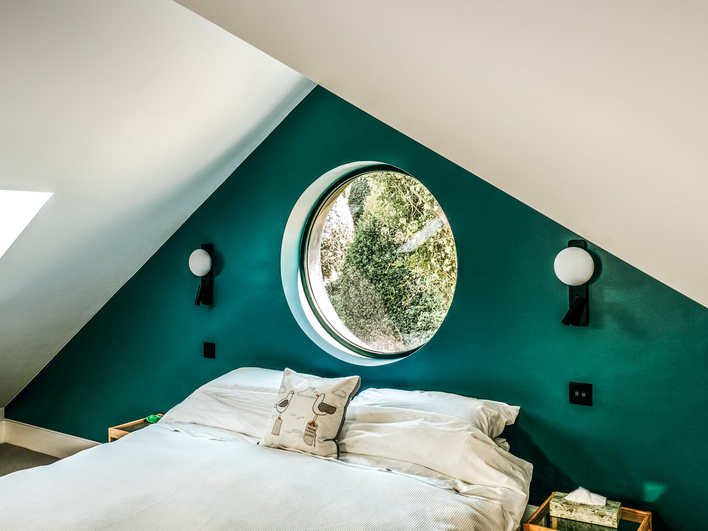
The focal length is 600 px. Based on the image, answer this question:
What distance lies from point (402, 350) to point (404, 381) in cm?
25

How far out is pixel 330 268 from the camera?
11.7 ft

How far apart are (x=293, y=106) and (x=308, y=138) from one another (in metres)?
0.24

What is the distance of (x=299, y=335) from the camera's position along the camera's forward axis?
337 cm

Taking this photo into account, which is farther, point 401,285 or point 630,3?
point 401,285

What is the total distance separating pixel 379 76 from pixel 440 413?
166 cm

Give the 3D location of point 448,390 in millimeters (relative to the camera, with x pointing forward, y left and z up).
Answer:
(2930, -457, -607)

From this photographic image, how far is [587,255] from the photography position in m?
2.52

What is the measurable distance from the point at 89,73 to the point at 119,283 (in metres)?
2.01

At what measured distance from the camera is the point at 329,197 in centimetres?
351

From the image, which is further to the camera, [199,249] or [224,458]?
[199,249]

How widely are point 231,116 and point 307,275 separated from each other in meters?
1.03

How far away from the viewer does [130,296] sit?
4060 mm

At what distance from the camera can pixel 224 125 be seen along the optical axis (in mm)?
3175

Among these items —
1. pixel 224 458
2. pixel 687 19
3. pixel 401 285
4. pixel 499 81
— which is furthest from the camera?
pixel 401 285

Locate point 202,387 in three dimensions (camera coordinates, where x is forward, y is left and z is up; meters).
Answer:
(3.26, 0.84, -0.67)

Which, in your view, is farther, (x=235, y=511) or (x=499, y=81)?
(x=235, y=511)

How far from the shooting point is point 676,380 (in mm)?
2458

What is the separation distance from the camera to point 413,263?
326cm

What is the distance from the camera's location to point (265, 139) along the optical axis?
3559 millimetres

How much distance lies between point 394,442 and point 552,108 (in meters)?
1.73

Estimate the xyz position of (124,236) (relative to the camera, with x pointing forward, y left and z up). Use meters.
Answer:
(3.59, 1.40, 0.18)

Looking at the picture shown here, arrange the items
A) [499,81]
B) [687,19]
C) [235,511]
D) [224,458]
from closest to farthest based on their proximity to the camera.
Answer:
[687,19] → [499,81] → [235,511] → [224,458]
